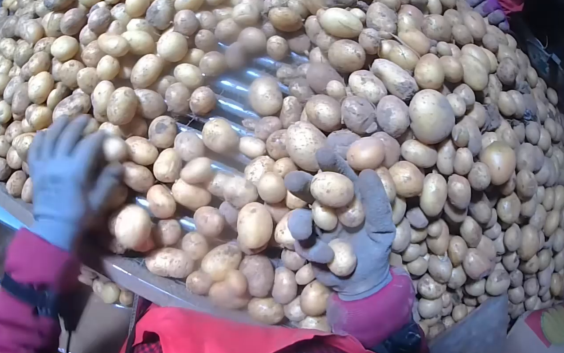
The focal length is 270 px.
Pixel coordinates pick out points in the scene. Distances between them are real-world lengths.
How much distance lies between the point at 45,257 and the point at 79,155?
0.124 metres

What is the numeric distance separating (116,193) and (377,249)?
1.030ft

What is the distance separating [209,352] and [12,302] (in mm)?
215

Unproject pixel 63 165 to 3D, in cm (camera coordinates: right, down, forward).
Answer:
(-23.8, -2.1, 23.2)

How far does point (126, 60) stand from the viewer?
1.029 ft

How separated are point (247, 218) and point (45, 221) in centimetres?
24.3

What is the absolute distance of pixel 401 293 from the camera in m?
0.249

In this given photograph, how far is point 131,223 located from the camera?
28.3 centimetres

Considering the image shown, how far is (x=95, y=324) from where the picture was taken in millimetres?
462

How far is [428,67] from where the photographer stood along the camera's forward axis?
0.255 m

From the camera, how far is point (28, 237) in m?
0.193

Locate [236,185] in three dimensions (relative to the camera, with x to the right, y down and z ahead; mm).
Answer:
(-56, 11, 330)

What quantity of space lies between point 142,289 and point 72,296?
0.324 ft

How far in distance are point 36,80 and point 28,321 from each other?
12.89 inches

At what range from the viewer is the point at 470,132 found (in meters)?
0.268

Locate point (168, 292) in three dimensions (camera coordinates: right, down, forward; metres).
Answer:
(-0.147, 0.152, 0.313)

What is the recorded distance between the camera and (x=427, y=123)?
252 mm

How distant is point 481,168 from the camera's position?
0.253m
